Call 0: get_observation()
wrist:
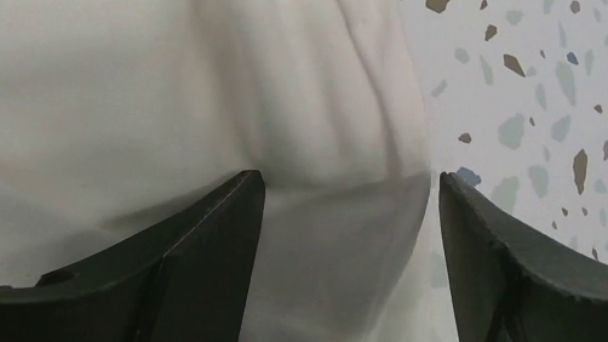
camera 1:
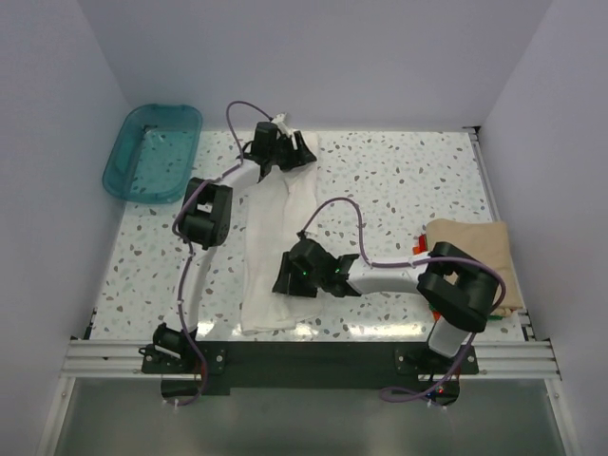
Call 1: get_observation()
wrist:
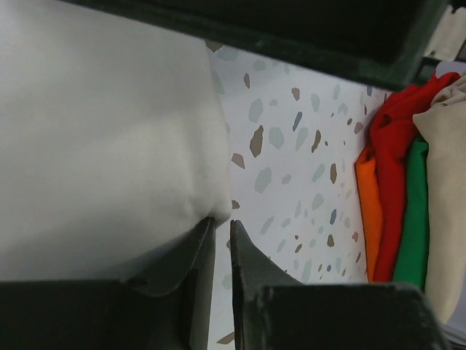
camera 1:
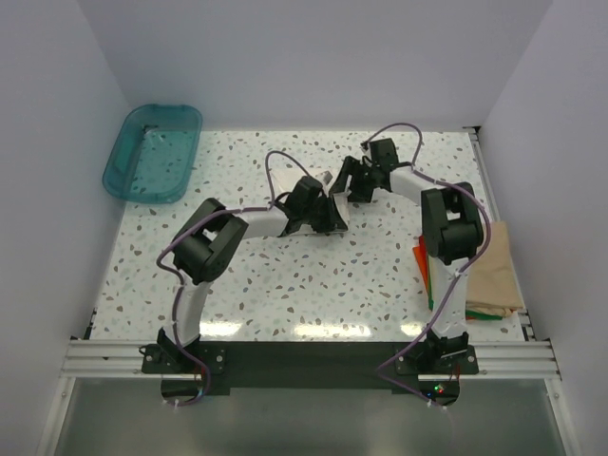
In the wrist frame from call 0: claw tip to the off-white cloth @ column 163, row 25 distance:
71 mm
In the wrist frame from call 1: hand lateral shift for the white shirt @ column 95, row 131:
left by 46 mm
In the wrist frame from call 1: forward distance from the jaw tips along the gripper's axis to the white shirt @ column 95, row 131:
5 mm
